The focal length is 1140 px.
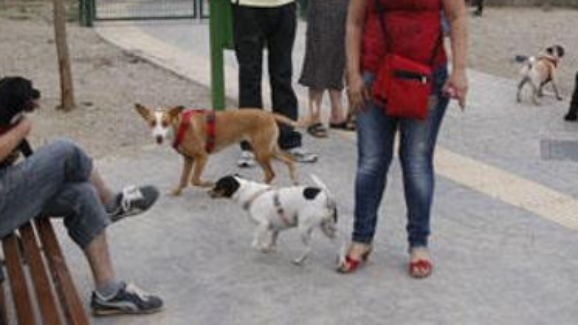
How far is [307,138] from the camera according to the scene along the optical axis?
8689 mm

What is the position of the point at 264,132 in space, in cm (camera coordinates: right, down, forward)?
(-15, -19, 707)

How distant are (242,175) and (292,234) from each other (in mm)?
1275

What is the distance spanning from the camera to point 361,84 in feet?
18.2

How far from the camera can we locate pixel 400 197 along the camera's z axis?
7135 millimetres

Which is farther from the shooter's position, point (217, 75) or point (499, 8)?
point (499, 8)

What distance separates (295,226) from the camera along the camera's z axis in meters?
5.76

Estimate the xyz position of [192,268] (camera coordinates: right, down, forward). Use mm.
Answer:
(-488, 538, 5779)

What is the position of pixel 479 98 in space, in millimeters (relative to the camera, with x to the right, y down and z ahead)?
(1772, -599, 10697)

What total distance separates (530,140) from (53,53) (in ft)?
20.6

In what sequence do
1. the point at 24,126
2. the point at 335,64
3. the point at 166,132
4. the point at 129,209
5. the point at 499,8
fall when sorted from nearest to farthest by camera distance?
the point at 24,126
the point at 129,209
the point at 166,132
the point at 335,64
the point at 499,8

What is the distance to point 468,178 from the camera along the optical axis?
761cm

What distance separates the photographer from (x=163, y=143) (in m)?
6.90

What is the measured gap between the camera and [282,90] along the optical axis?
7.98m

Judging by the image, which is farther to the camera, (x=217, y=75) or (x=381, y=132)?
(x=217, y=75)

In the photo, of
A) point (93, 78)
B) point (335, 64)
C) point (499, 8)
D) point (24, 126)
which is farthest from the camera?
point (499, 8)

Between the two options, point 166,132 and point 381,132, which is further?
point 166,132

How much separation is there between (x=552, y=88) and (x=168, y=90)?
12.1 feet

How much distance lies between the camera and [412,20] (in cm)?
538

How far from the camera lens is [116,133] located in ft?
29.5

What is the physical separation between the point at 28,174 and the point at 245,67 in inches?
130

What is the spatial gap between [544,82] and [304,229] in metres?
5.44

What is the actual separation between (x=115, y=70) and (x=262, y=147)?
513 cm
